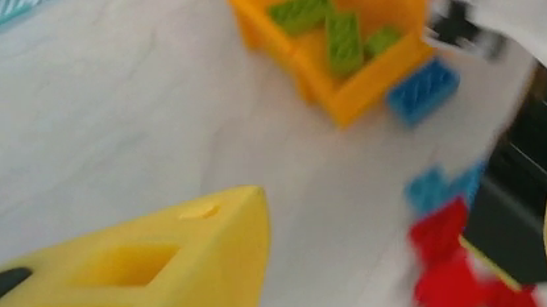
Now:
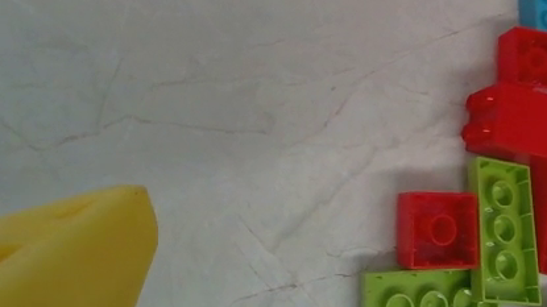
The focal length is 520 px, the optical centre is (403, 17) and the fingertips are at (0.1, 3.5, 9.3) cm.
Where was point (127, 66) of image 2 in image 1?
out of view
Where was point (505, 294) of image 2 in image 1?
out of view
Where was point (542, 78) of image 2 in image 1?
[449, 246]
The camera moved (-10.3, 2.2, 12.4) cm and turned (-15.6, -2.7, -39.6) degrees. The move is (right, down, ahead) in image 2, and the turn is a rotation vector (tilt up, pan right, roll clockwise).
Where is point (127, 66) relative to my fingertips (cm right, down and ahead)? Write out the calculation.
In image 1: out of view, so can't triangulate
Depth ≈ 23.1 cm
Right of the camera = (x - centre x) · depth / focal length = (127 - 403) · 23.1 / 520 = -12.3 cm
Down from the camera = (y - centre y) · depth / focal length = (66 - 17) · 23.1 / 520 = 2.2 cm
Offset = (right, down, depth) - fingertips = (-12.3, 2.2, 23.1) - (0.1, 3.5, 9.3) = (-12.4, -1.3, 13.8) cm
Would the fingertips close on that exact spot? no
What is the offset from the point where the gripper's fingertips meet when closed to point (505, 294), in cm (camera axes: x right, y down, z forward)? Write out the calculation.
In image 1: out of view, so can't triangulate
Depth ≈ 23.3 cm
Right of the camera ≈ 4.6 cm
Down from the camera ≈ 12.6 cm
Offset = (right, down, depth) - fingertips = (4.6, 12.6, 23.3) - (0.1, 3.5, 9.3) = (4.5, 9.1, 14.0) cm
Would the fingertips close on that exact spot? no
